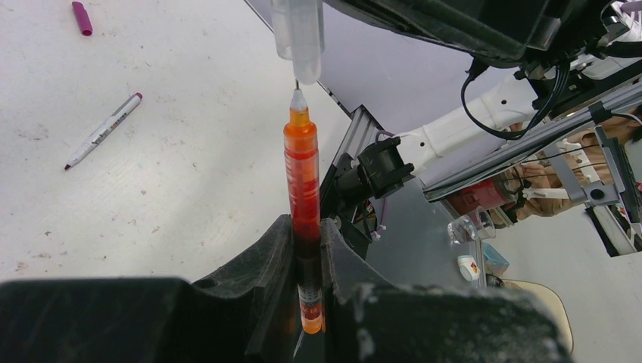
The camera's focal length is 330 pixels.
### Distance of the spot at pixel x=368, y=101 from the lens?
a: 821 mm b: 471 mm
a

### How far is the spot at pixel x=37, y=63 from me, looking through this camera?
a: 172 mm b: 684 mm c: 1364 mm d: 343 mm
d

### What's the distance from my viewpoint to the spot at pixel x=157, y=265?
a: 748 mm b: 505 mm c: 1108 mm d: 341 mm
d

